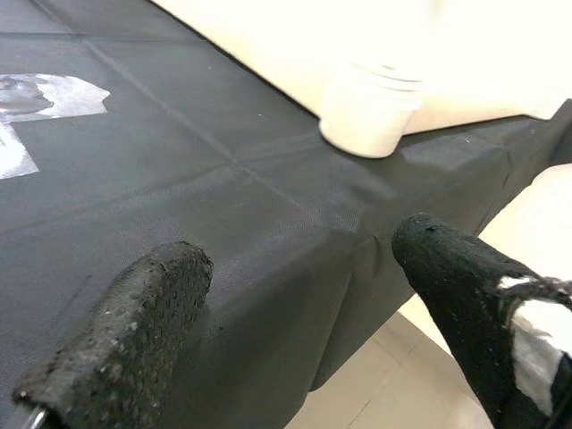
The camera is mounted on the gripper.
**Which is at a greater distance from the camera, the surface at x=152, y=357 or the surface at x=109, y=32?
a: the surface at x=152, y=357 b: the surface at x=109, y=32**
b

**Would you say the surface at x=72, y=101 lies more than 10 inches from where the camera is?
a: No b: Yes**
a

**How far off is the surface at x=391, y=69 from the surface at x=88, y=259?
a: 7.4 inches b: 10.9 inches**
a

